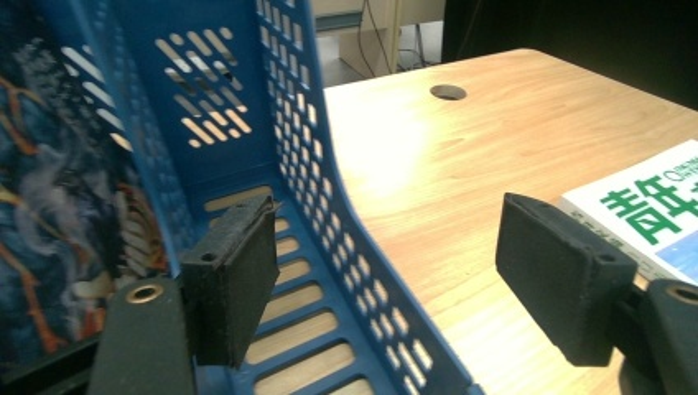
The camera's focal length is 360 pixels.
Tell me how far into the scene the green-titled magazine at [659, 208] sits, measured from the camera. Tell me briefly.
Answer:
Roughly 28.9 cm.
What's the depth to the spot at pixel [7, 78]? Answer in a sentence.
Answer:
Its depth is about 15.8 cm.
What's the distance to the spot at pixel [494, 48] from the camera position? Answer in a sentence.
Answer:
It's about 151.2 cm away.
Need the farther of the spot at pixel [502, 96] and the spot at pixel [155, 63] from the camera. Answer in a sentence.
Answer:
That would be the spot at pixel [502, 96].
